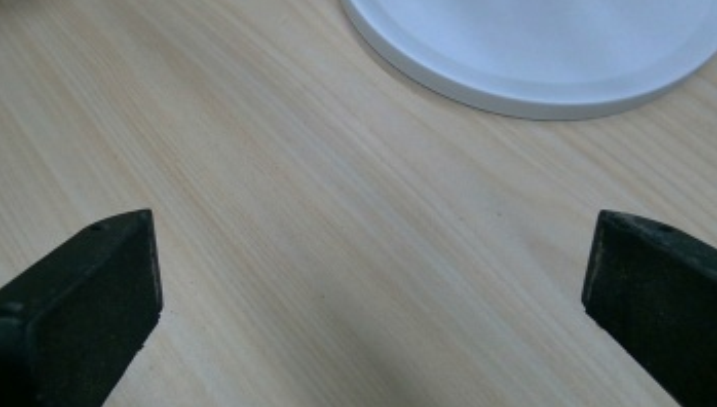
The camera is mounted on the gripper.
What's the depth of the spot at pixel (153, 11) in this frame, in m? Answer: Roughly 0.226 metres from the viewpoint.
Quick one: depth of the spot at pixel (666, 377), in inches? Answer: Estimated at 3.1 inches.
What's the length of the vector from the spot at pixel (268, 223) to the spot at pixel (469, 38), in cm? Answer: I'd say 12.7 centimetres.
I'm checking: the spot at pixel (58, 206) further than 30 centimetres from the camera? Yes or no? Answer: no
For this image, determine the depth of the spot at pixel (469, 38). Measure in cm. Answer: It's 21.2 centimetres away.
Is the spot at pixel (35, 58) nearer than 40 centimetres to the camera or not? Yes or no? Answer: yes
